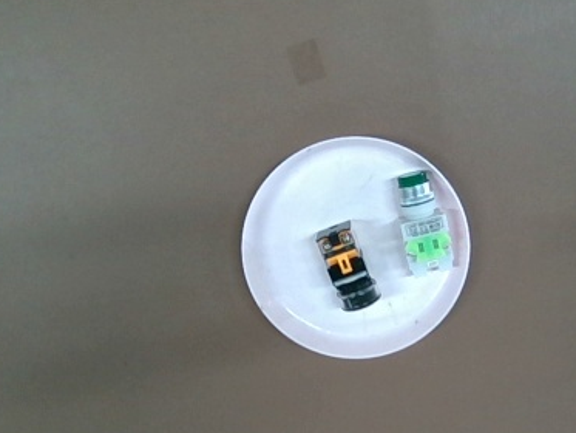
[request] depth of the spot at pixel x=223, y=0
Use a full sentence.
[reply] The camera sees the spot at pixel x=223, y=0 at a depth of 470 millimetres.
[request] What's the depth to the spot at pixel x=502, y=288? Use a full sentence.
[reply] The range from the camera to the spot at pixel x=502, y=288 is 492 millimetres.
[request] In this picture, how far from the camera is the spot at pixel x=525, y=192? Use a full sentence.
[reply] The spot at pixel x=525, y=192 lies at roughly 476 millimetres from the camera.
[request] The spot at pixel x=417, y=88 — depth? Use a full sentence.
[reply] The distance between the lens and the spot at pixel x=417, y=88 is 469 millimetres.
